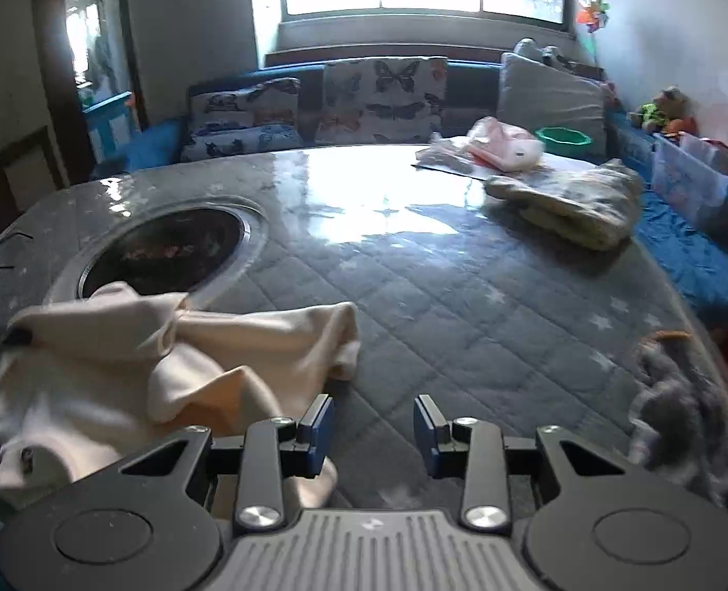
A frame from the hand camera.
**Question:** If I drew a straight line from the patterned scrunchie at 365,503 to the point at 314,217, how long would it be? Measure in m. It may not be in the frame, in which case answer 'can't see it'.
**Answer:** can't see it

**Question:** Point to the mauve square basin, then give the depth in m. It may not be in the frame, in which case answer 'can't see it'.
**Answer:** can't see it

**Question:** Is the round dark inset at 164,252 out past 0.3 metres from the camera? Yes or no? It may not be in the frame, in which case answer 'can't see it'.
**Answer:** yes

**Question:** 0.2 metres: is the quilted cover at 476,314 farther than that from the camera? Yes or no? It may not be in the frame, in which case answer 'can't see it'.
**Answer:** yes

